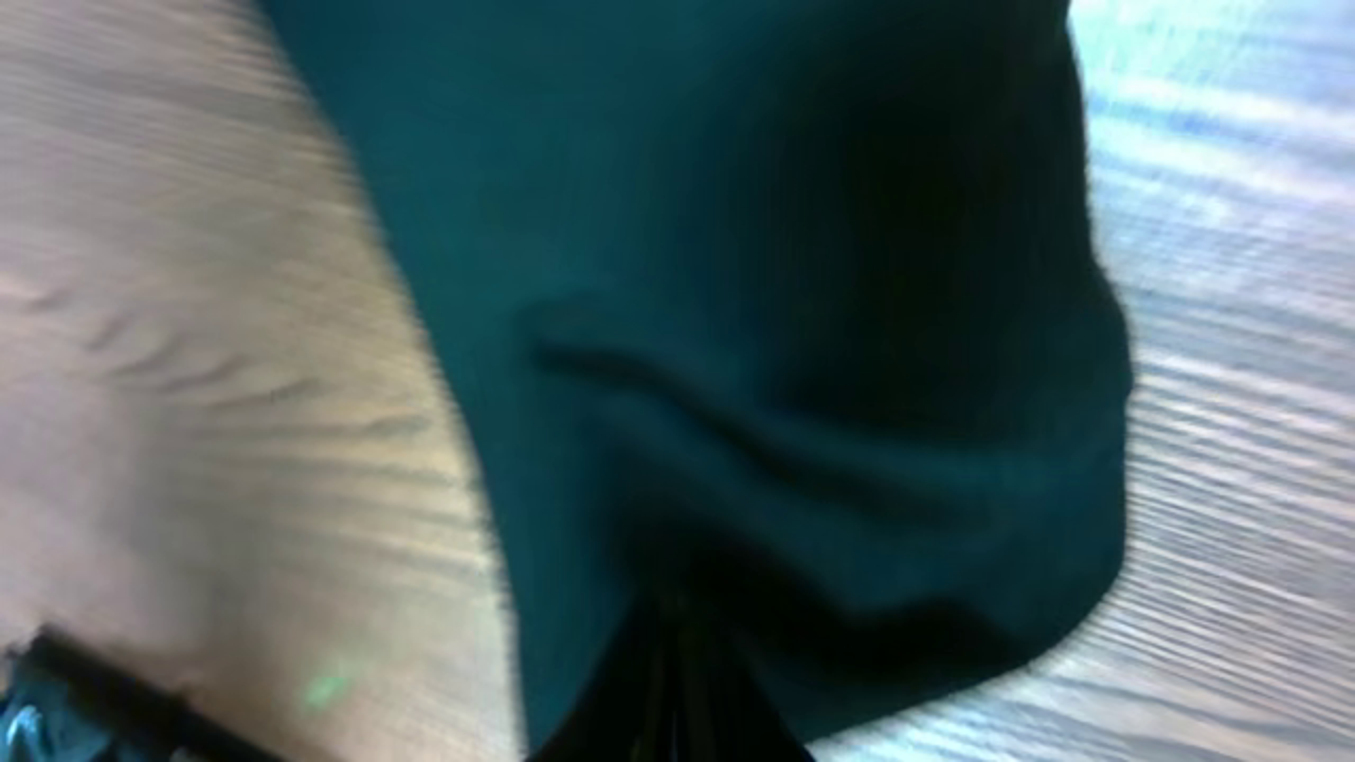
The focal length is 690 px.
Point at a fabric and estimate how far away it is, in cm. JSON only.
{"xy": [731, 200], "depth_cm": 16.7}
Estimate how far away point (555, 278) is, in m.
0.189
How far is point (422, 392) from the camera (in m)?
0.225
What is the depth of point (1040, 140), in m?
0.141
